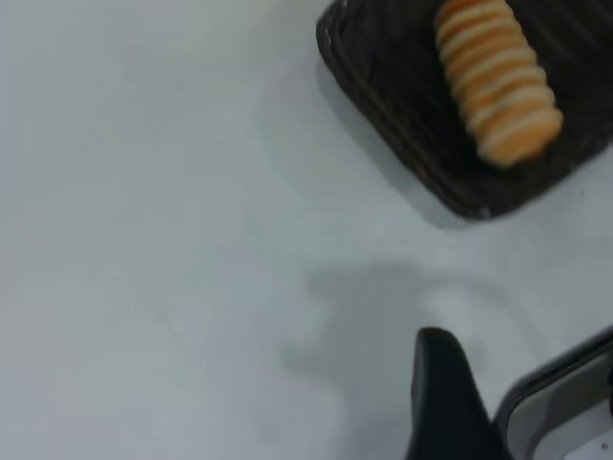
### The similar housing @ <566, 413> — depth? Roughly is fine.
Approximately 0.48 m.

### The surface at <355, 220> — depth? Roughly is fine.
Approximately 0.52 m.

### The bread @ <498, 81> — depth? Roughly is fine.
Approximately 0.43 m.

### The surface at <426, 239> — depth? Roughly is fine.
Approximately 0.51 m.

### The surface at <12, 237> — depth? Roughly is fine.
Approximately 0.55 m.

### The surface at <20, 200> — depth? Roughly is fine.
Approximately 0.55 m.

